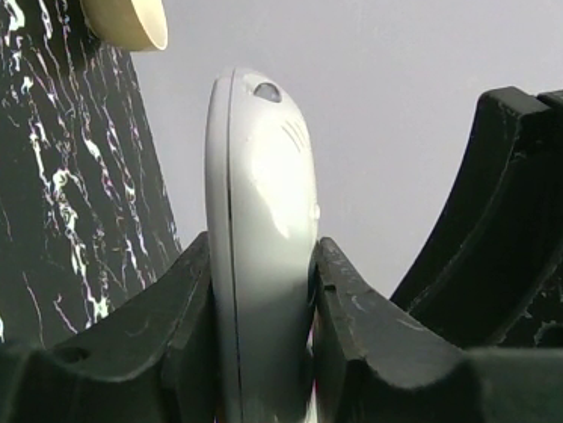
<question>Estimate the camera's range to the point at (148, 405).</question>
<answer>around 0.062m</answer>
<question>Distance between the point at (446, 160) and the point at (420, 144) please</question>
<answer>around 0.039m</answer>
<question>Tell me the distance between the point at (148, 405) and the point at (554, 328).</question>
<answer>around 0.103m</answer>
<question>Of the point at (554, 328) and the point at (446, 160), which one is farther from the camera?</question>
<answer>the point at (446, 160)</answer>
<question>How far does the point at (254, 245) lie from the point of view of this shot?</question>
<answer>around 0.101m</answer>
